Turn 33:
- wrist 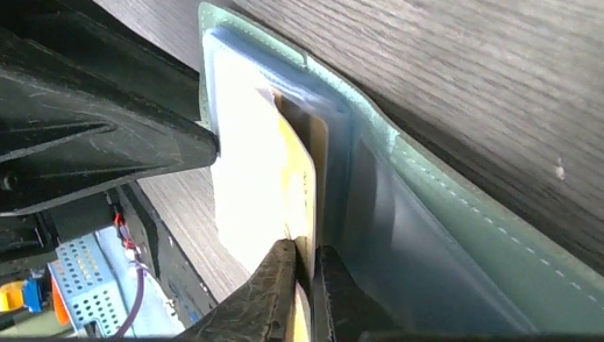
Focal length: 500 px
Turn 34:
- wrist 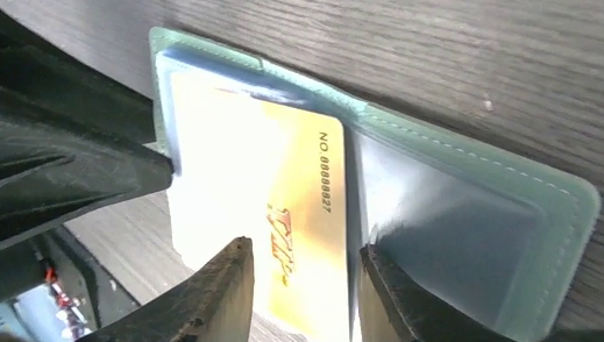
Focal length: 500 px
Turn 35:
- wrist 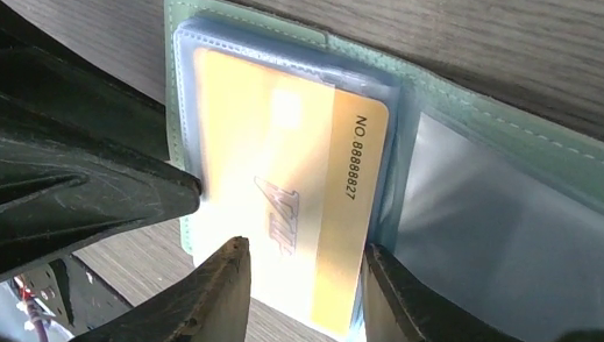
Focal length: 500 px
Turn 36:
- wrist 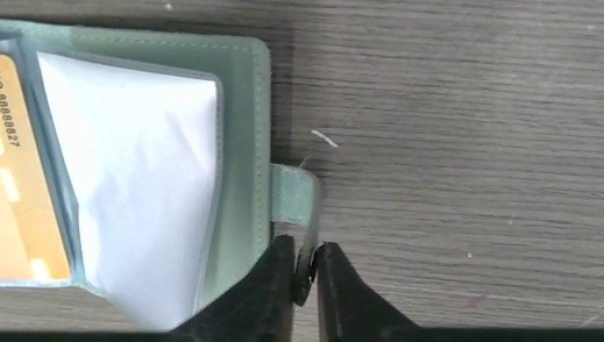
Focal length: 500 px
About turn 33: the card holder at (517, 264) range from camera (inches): 4
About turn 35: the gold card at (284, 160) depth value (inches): 6
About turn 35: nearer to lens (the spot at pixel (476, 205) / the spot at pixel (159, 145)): spot at pixel (476, 205)
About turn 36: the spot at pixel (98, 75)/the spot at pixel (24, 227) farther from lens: spot at pixel (24, 227)
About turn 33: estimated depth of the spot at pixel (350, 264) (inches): 6
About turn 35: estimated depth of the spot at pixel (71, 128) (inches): 6
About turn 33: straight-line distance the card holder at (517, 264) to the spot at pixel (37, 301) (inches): 37
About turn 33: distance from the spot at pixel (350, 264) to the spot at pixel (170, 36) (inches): 6
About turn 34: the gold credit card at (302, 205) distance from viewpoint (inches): 6
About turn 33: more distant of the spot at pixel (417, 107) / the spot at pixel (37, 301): spot at pixel (37, 301)
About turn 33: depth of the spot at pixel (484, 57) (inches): 4
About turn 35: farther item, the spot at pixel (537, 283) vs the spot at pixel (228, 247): spot at pixel (228, 247)
